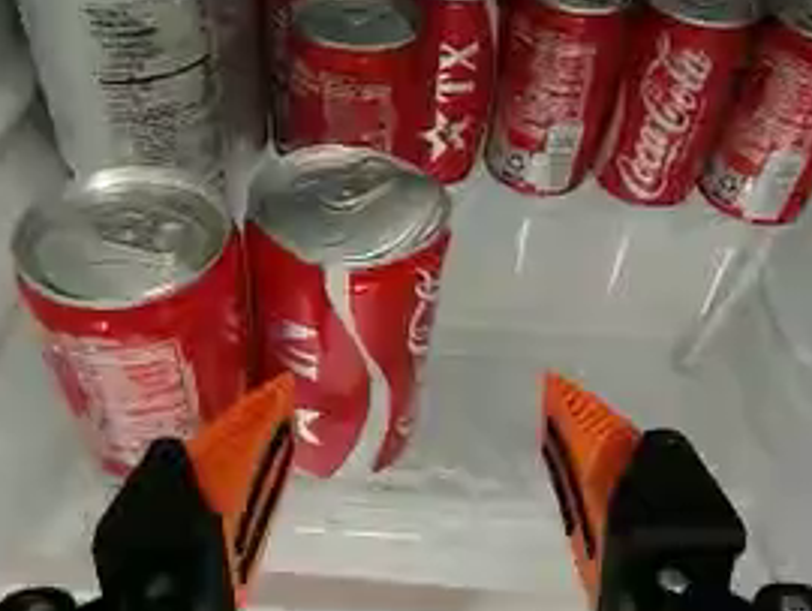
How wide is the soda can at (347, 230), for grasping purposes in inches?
2.2 inches
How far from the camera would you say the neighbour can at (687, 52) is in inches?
12.5 inches
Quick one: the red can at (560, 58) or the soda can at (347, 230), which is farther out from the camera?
the red can
